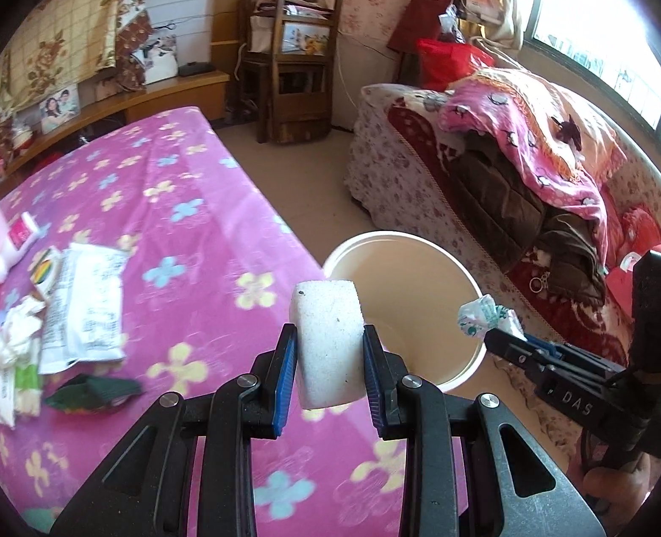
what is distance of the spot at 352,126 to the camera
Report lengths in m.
about 1.464m

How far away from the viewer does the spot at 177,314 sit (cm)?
about 19.3cm

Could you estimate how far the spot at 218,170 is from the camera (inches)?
about 13.0in

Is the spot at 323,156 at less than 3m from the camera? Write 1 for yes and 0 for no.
1

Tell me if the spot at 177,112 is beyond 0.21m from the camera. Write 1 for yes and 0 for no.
1

